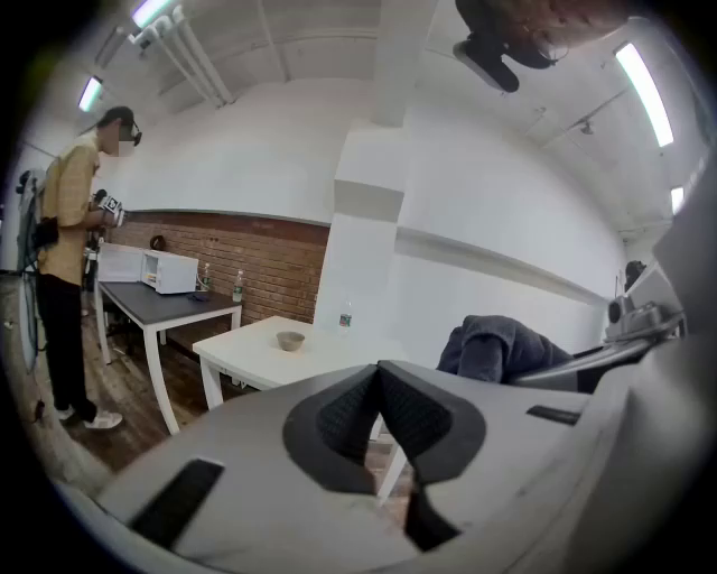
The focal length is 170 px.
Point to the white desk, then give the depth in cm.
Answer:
(252,358), 46.5 cm

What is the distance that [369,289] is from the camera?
979 millimetres

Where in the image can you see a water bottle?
[344,318]

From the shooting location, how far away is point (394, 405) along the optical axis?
0.292ft

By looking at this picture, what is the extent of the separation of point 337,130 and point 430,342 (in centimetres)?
175.8

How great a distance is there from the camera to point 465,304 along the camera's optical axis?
1.177 m

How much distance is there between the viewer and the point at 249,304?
44.98 inches

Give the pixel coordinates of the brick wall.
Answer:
(268, 258)

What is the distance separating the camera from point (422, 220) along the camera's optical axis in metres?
1.001

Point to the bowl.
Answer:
[291,339]

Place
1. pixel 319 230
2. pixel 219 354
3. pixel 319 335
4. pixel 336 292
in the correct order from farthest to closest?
1. pixel 319 230
2. pixel 336 292
3. pixel 319 335
4. pixel 219 354

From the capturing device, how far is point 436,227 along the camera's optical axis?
3.293ft

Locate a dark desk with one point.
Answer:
[146,299]

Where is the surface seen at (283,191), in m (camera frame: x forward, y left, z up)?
(1.006, 0.570, 0.642)

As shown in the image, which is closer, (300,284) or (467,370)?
(467,370)

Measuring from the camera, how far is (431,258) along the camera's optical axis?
1.167 metres

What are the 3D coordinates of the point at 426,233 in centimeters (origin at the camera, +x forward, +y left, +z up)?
(102.9, -38.4, 32.6)

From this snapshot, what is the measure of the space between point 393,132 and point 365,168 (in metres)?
0.349

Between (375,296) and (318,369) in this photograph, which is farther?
(375,296)

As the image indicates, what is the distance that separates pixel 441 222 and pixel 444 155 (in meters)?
0.546

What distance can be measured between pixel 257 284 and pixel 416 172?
1.395 meters

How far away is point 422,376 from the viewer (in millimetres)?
88

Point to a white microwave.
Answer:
(169,270)
